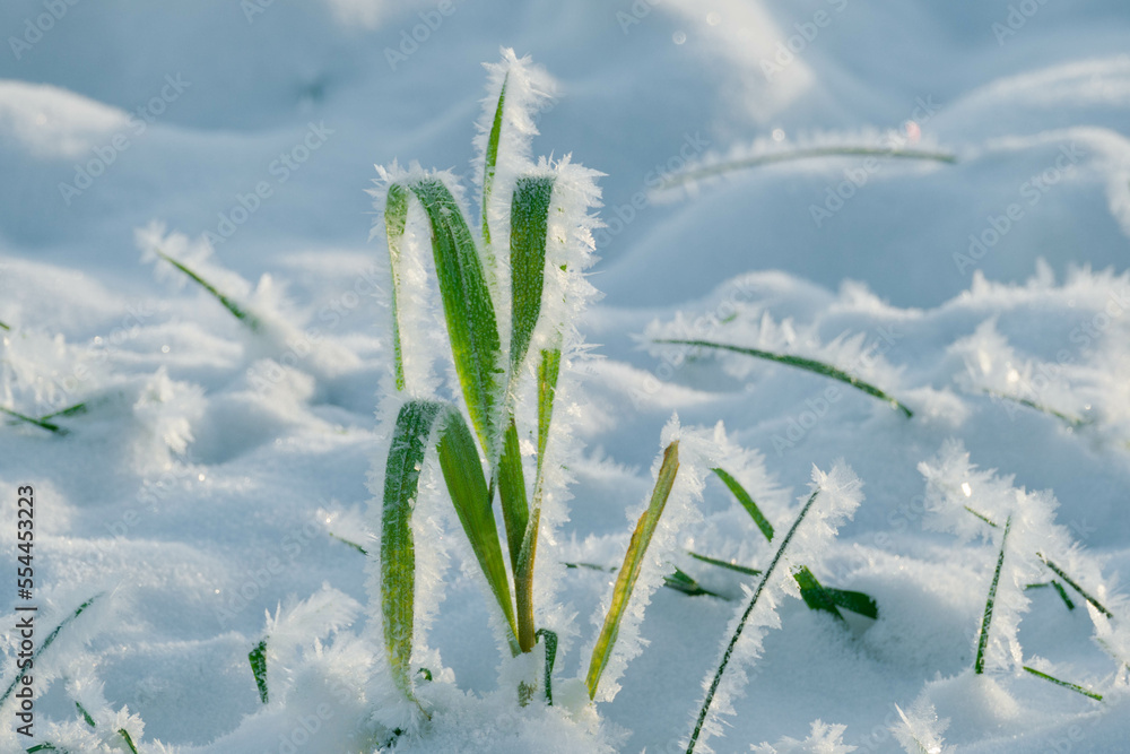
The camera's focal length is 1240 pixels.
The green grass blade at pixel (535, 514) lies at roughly nineteen centimetres from the camera.
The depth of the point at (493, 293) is nineteen centimetres.
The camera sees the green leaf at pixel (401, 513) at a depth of eighteen centimetres.
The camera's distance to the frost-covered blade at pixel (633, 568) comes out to nineteen centimetres.
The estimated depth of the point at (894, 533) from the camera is twenty-six centimetres.
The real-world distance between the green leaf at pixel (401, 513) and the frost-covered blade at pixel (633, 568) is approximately four centimetres.
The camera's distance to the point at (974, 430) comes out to twenty-eight centimetres.
